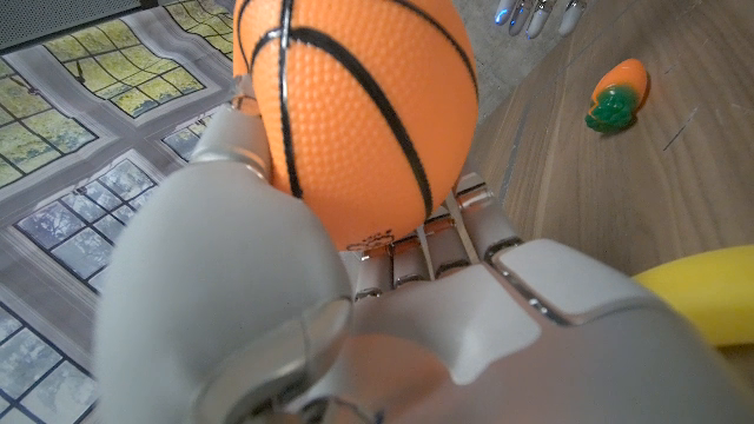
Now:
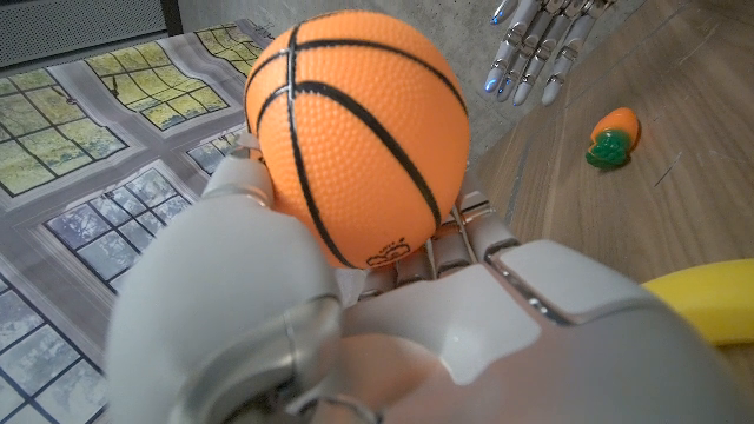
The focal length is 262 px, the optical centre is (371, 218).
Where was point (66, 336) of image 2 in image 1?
[47, 338]
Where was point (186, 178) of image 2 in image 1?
[163, 167]
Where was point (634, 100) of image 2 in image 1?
[644, 50]
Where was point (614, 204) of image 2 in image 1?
[616, 173]
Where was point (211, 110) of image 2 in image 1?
[186, 92]
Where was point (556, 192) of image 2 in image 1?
[554, 161]
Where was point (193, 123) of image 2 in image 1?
[167, 107]
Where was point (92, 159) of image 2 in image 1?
[61, 153]
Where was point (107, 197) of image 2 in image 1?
[80, 192]
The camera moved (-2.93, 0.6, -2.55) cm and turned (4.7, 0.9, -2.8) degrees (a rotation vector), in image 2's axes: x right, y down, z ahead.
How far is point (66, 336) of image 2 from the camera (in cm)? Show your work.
In image 1: (47, 338)
Lens distortion: small, but non-square pixels can throw off triangulation
Depth ≈ 34.8 cm
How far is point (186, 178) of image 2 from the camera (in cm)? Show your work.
In image 1: (163, 167)
Lens distortion: small
Corrected for the turn = (163, 167) rotated by (-4.7, -0.9, 2.8) degrees = (161, 178)
Disparity in x = 161 − 186 = -25 px
Pixels from centre = 161 − 371 = -210 px
Depth = (focal length × move right − pixels from centre × move ahead) / disparity = (262 × (-2.93) − (-210) × (-2.55)) / (-25) = (-767.66 − 535.5) / (-25) = -1303.16 / (-25) = 52.1 cm
